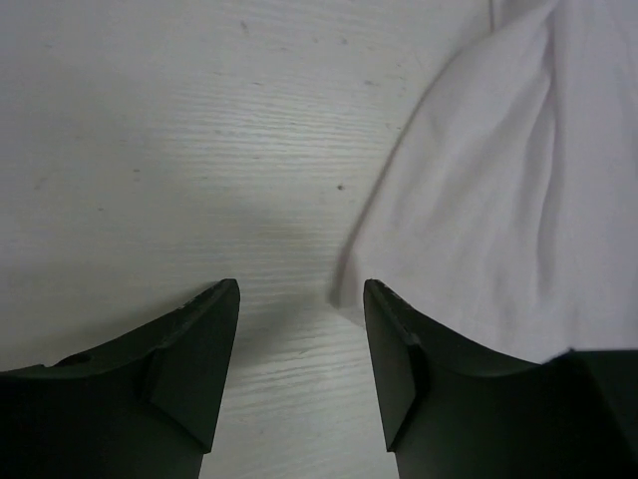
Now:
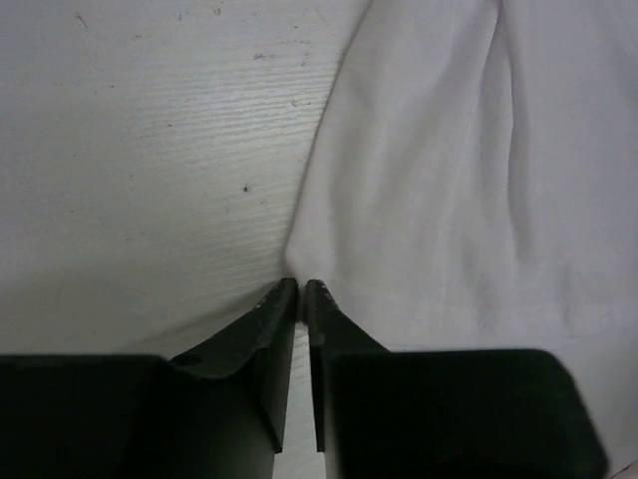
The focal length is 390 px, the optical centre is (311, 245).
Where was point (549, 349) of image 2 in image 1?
hidden
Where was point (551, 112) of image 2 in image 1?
[581, 172]
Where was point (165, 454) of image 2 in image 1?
on the gripper
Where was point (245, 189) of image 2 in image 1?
[339, 187]
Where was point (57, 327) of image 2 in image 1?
[173, 273]
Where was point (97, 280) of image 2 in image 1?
[212, 239]
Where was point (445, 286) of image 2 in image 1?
[477, 303]
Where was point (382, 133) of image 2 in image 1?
[449, 163]
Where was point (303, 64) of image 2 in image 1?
[399, 95]
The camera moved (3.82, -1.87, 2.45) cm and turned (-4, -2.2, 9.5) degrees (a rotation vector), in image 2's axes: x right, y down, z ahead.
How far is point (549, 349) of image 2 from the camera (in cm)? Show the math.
Match in image 1: hidden, so can't triangulate
Depth ~ 21.5 cm
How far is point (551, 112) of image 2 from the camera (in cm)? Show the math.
Match in image 1: (581, 172)
Lens distortion: small
Corrected for the turn = (581, 172) rotated by (4, 2.2, -9.5) degrees = (590, 94)
Disparity in x = 590 - 551 = 39 px
Pixels from centre = 590 - 311 = 279 px
Depth = (focal length * move right - pixels from centre * move ahead) / disparity = (390 * 3.82 - 279 * 2.45) / 39 = (1489.8 - 683.55) / 39 = 806.25 / 39 = 20.7 cm
